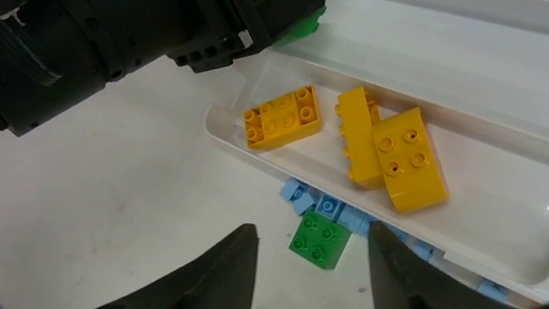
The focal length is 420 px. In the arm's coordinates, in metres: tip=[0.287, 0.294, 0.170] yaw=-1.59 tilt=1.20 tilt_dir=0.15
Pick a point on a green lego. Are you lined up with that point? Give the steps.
Green lego: pixel (321, 240)
Spot straight below the gripper: (405, 262)
Error right in the picture ~ -0.053 m
Error up in the picture ~ 0.017 m
Picture right, in the arm's axes = (cos(yaw), sin(yaw)) = (cos(-1.59), sin(-1.59)) = (-0.019, -1.000)
Picture up, in the arm's axes = (-sin(yaw), cos(yaw)) = (1.000, -0.019)
Move = error right * picture right + error up * picture up = -0.053 * (-0.019, -1.000) + 0.017 * (1.000, -0.019) = (0.018, 0.053) m
Goal = tip + move = (0.287, 0.294) + (0.018, 0.053) = (0.305, 0.347) m
Length of the move = sqrt(0.018**2 + 0.053**2) = 0.056 m
Lined up (within 0.02 m)? 0.056 >= 0.02, so no
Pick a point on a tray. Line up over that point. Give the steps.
Tray: pixel (461, 40)
Spot straight below the gripper: (405, 262)
Error right in the picture ~ 0.051 m
Error up in the picture ~ 0.149 m
Picture right, in the arm's axes = (cos(yaw), sin(yaw)) = (cos(-1.59), sin(-1.59)) = (-0.019, -1.000)
Picture up, in the arm's axes = (-sin(yaw), cos(yaw)) = (1.000, -0.019)
Move = error right * picture right + error up * picture up = 0.051 * (-0.019, -1.000) + 0.149 * (1.000, -0.019) = (0.148, -0.054) m
Goal = tip + move = (0.287, 0.294) + (0.148, -0.054) = (0.435, 0.240) m
Length of the move = sqrt(0.148**2 + (-0.054)**2) = 0.158 m
Lined up before moving (within 0.02 m)? 0.158 >= 0.02, so no
